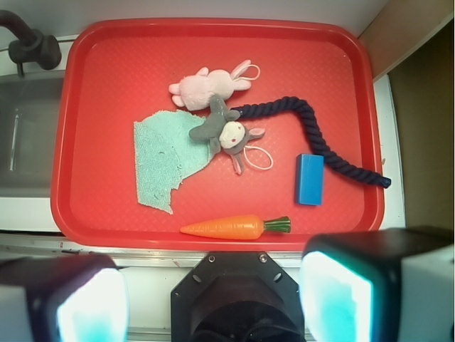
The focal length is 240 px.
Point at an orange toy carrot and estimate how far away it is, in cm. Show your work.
Pixel: (224, 227)
Edge pixels: (181, 228), (290, 228)
Span in pixels = 290 − 181 = 109 px
True span ≈ 12.6 cm
Depth = focal length × true span ÷ span in pixels = 240 × 12.6 ÷ 109 = 27.7 cm
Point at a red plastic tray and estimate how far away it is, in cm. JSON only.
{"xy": [213, 50], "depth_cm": 31.4}
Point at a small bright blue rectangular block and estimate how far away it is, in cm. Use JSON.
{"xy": [311, 179], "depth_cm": 28.1}
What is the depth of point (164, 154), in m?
0.293
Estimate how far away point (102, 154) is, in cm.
29.5
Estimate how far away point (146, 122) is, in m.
0.296
